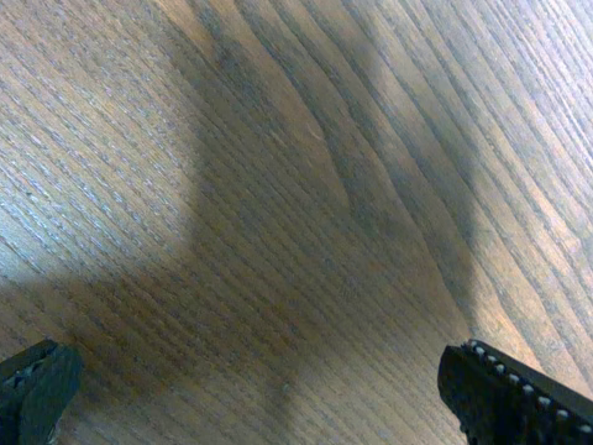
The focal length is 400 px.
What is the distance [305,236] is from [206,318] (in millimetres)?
38

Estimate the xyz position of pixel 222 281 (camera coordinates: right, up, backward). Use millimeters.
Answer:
(-21, -17, -113)

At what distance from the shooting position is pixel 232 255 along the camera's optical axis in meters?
0.115

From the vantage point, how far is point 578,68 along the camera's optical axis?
18.3 centimetres

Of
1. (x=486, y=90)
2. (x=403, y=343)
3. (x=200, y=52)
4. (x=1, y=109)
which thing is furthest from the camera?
(x=486, y=90)

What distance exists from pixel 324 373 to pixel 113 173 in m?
0.086

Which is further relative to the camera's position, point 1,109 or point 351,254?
point 351,254

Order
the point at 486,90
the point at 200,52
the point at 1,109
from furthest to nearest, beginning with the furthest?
1. the point at 486,90
2. the point at 200,52
3. the point at 1,109

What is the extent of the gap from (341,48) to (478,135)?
64mm

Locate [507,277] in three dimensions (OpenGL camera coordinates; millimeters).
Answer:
(80, -21, -160)

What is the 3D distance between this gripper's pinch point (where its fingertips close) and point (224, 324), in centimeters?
2.2

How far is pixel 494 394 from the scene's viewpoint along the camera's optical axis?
3.18 inches

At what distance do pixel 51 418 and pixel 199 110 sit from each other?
0.084 m

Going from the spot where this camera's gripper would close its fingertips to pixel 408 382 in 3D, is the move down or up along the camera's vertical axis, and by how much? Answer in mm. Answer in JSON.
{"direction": "down", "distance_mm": 20}

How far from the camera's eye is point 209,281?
111 mm

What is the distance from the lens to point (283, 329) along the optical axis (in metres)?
0.120

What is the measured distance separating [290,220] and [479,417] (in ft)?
0.223

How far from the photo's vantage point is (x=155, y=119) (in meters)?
0.106

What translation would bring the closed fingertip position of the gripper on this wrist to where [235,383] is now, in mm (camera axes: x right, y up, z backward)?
(-9, -12, -19)

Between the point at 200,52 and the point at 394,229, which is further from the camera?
the point at 394,229

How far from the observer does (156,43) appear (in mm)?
107

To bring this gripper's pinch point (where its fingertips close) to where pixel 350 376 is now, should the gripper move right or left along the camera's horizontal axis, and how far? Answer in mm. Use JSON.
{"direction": "right", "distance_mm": 26}

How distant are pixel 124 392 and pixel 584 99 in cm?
21.3

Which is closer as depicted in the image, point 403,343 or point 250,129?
point 250,129

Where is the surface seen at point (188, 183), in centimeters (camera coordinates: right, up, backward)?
(-3.0, 1.1, -11.0)

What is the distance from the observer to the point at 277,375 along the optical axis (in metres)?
0.119

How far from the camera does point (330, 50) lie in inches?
5.15
